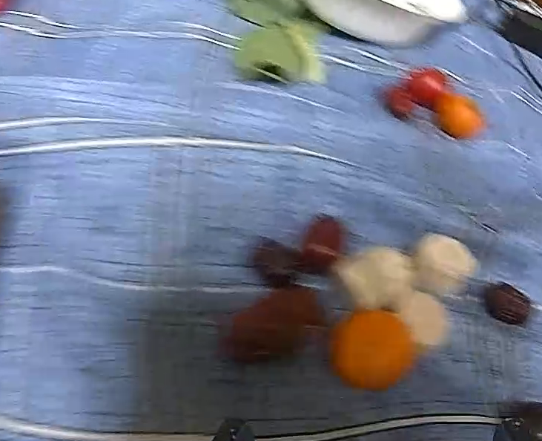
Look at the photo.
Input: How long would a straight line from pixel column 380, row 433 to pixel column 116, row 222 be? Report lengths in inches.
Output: 6.0 inches or so.
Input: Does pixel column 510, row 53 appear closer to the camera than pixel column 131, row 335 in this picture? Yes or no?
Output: No
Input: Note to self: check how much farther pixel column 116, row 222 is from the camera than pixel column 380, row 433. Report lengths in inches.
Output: Pixel column 116, row 222 sits 1.6 inches further back.
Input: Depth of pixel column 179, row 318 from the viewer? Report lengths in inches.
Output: Depth: 7.5 inches.
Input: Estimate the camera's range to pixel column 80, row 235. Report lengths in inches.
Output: Approximately 8.1 inches.
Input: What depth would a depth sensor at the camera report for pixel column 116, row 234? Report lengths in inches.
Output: Roughly 8.2 inches from the viewpoint.
